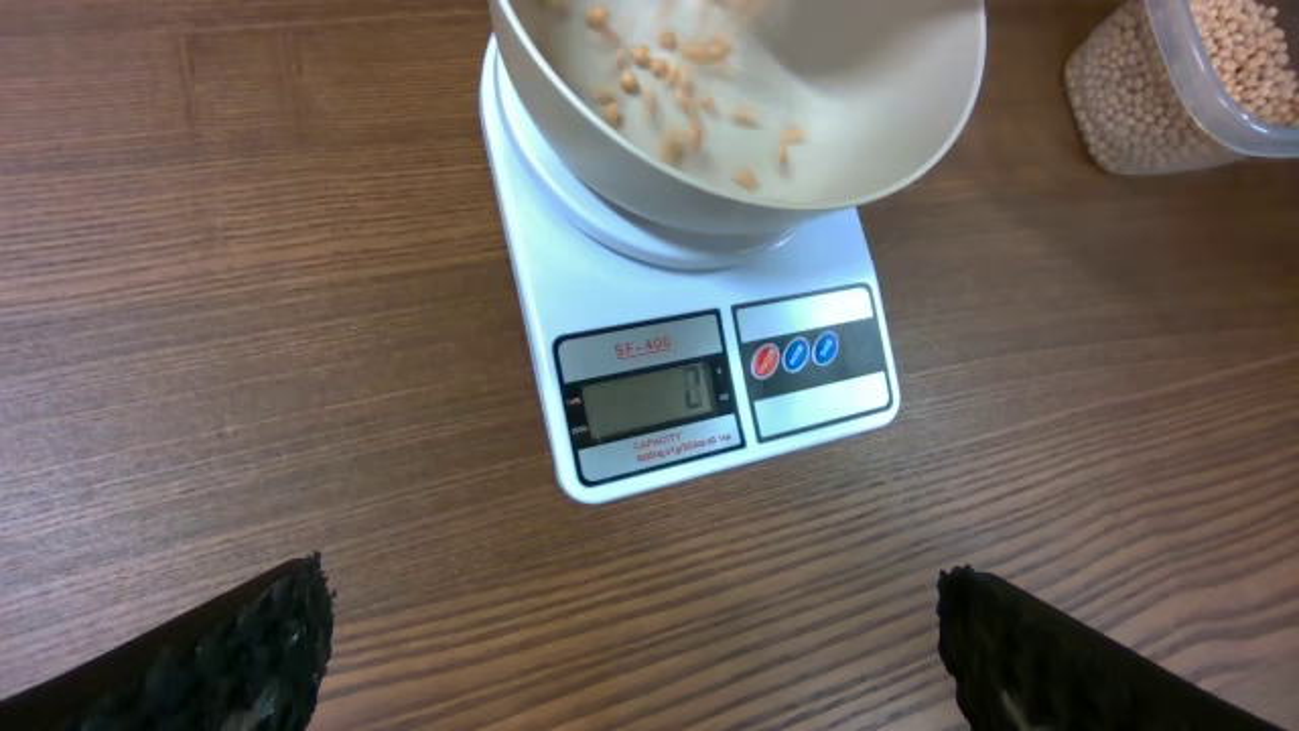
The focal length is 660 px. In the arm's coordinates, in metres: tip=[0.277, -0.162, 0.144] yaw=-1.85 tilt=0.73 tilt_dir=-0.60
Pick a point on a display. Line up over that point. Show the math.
Display: at (642, 403)
Spot straight below the gripper: (530, 552)
Gap right in the picture: about 0.036 m
Gap up in the picture: about 0.054 m
Picture right, in the arm's axes = (cos(yaw), sin(yaw)) = (cos(-1.85), sin(-1.85)) = (-0.276, -0.961)
Picture up, in the arm's axes = (-sin(yaw), cos(yaw)) = (0.961, -0.276)
Move = gap right * picture right + gap up * picture up = 0.036 * (-0.276, -0.961) + 0.054 * (0.961, -0.276) = (0.042, -0.049) m
Target = tip + move = (0.277, -0.162) + (0.042, -0.049) = (0.319, -0.211) m
Distance to move = sqrt(0.042^2 + (-0.049)^2) = 0.065 m
Lined up before moving (within 0.02 m)? 0.065 >= 0.02, so no
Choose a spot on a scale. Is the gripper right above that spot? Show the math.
Scale: at (711, 336)
Spot straight below the gripper: (530, 552)
Gap right in the picture: about 0.063 m
Gap up in the picture: about 0.082 m
Picture right, in the arm's axes = (cos(yaw), sin(yaw)) = (cos(-1.85), sin(-1.85)) = (-0.276, -0.961)
Picture up, in the arm's axes = (-sin(yaw), cos(yaw)) = (0.961, -0.276)
Move = gap right * picture right + gap up * picture up = 0.063 * (-0.276, -0.961) + 0.082 * (0.961, -0.276) = (0.061, -0.083) m
Target = tip + move = (0.277, -0.162) + (0.061, -0.083) = (0.338, -0.245) m
Distance to move = sqrt(0.061^2 + (-0.083)^2) = 0.103 m
Lined up (within 0.02 m)? 0.103 >= 0.02, so no
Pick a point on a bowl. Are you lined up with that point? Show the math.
Bowl: at (885, 57)
Spot straight below the gripper: (530, 552)
Gap right in the picture: about 0.117 m
Gap up in the picture: about 0.183 m
Picture right, in the arm's axes = (cos(yaw), sin(yaw)) = (cos(-1.85), sin(-1.85)) = (-0.276, -0.961)
Picture up, in the arm's axes = (-sin(yaw), cos(yaw)) = (0.961, -0.276)
Move = gap right * picture right + gap up * picture up = 0.117 * (-0.276, -0.961) + 0.183 * (0.961, -0.276) = (0.144, -0.163) m
Target = tip + move = (0.277, -0.162) + (0.144, -0.163) = (0.421, -0.325) m
Distance to move = sqrt(0.144^2 + (-0.163)^2) = 0.217 m
Lined up (within 0.02 m)? 0.217 >= 0.02, so no
